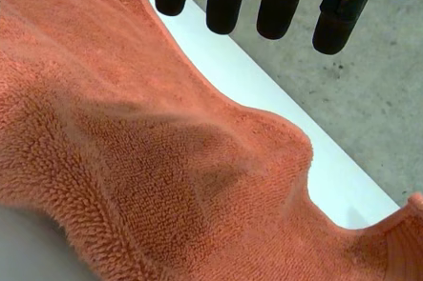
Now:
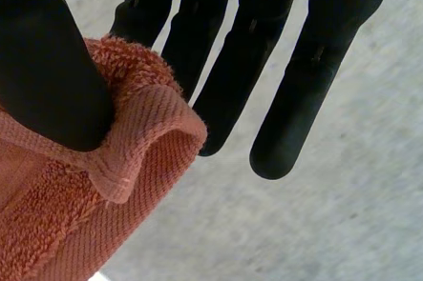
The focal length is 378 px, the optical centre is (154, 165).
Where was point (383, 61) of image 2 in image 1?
out of view
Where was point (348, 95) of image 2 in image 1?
out of view
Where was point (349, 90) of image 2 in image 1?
out of view
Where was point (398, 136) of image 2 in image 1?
out of view
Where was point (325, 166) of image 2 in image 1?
out of view
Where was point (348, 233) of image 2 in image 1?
out of view
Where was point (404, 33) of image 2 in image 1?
out of view
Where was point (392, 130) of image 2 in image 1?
out of view
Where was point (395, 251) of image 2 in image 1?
out of view
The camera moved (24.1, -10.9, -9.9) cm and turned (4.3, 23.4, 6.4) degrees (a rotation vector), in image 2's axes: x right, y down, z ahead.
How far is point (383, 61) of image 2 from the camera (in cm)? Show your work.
Match in image 1: out of view, so can't triangulate
Depth ≈ 52.8 cm
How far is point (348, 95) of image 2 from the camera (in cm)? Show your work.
Match in image 1: out of view, so can't triangulate
Depth ≈ 55.1 cm
